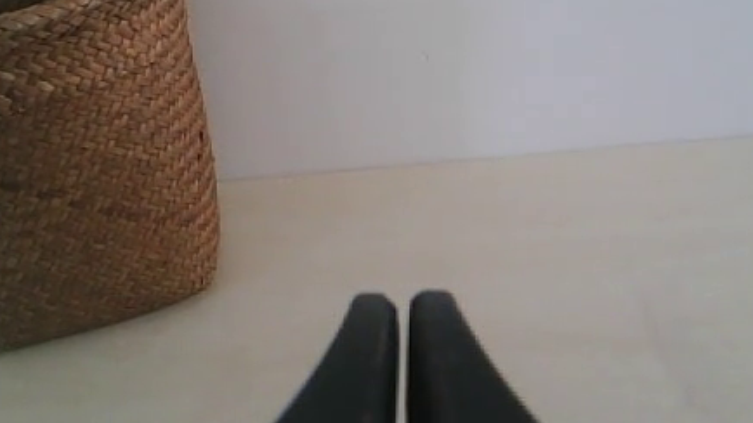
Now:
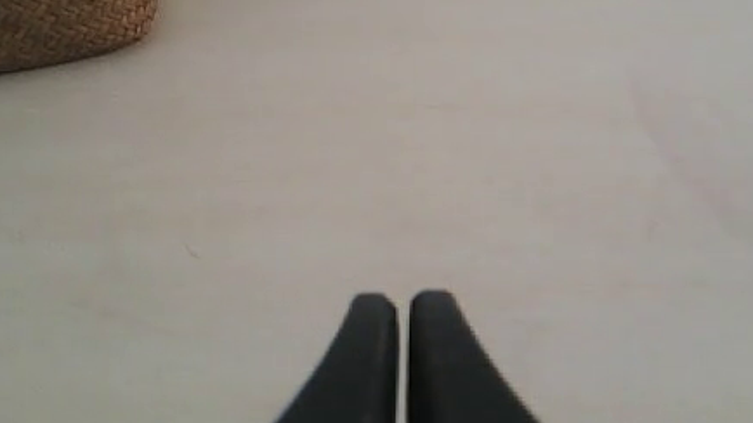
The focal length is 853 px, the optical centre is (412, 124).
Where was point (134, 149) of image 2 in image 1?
[207, 403]
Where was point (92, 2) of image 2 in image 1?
[165, 265]
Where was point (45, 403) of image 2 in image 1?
out of view
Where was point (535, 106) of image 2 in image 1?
[558, 336]
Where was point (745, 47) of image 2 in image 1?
[742, 263]
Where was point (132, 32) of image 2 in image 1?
[198, 284]
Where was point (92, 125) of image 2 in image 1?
[169, 380]
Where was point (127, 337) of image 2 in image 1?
out of view
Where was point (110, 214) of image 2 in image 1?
out of view
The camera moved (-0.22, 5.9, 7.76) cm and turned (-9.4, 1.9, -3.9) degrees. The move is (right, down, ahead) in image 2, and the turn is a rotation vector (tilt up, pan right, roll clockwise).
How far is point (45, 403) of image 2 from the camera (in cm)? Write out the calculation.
Same point in image 1: out of view, so can't triangulate
Estimated depth ≈ 32.5 cm
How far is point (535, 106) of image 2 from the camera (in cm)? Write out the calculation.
Same point in image 1: (558, 336)
Lens distortion: small
With the camera's turn undone = (558, 336) rotated by (9.4, -1.9, 3.9) degrees = (516, 200)
Parallax in y = 200 - 106 = 94 px
Pixels from centre = 200 - 124 = 76 px
Depth = (focal length × move down - pixels from centre × move ahead) / parallax = (853 × 5.9 - 76 × 7.76) / 94 = (5032.7 - 589.76) / 94 = 4442.94 / 94 = 47.3 cm
